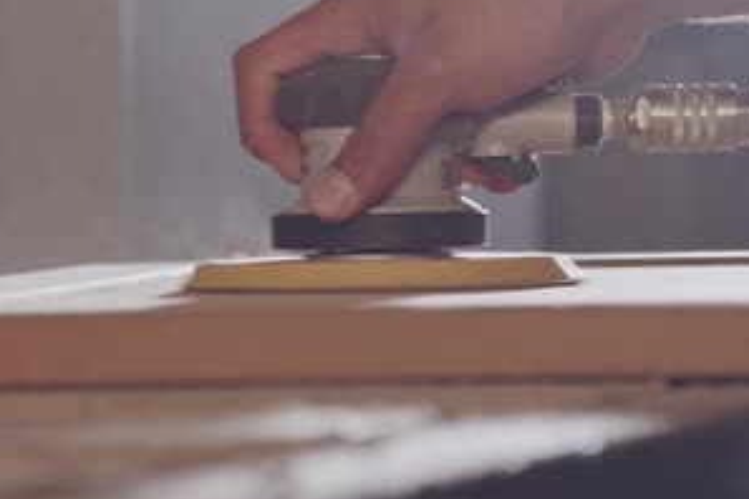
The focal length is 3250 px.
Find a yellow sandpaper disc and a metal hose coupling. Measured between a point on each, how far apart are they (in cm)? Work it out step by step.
Yellow sandpaper disc: pixel (387, 273), depth ≈ 117.8 cm
Metal hose coupling: pixel (722, 117), depth ≈ 136.1 cm
Offset in the image plane ≈ 15.6 cm
Depth offset = 136.1 − 117.8 = 18.3 cm
Distance = √(offset in the image plane² + depth offset²) = √(15.6² + 18.3²) = 24.0 cm
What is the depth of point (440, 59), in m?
1.29
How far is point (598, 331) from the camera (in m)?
0.99
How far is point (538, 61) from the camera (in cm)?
132.6
